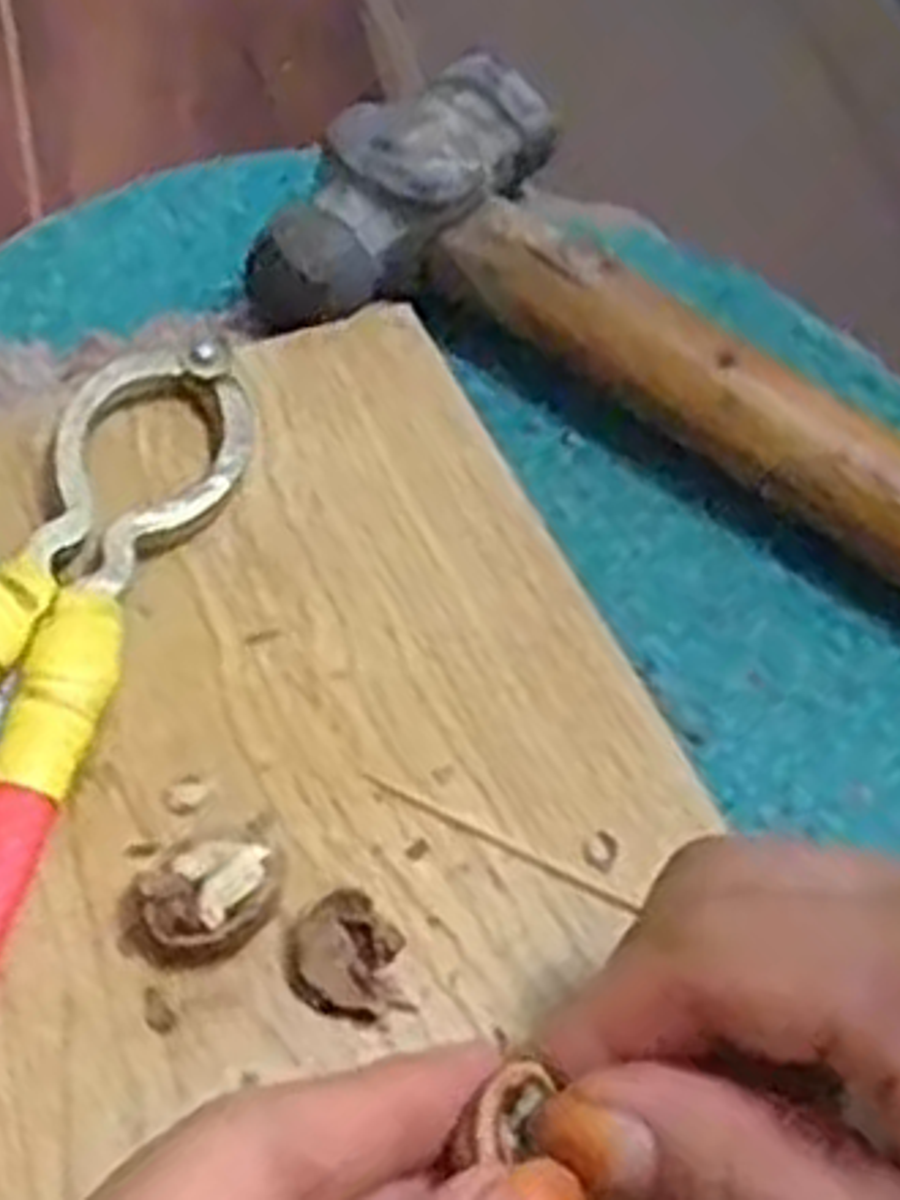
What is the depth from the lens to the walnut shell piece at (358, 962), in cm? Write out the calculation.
Edges: (350, 888), (351, 1020)
True span across the line of sight ~ 2.3 cm
Span in pixels = sqrt((351 - 350)**2 + (1020 - 888)**2) = 132 px
Focal length ~ 1690 px
Distance = focal length * true span / span in pixels = 1690 * 2.3 / 132 = 29.4 cm
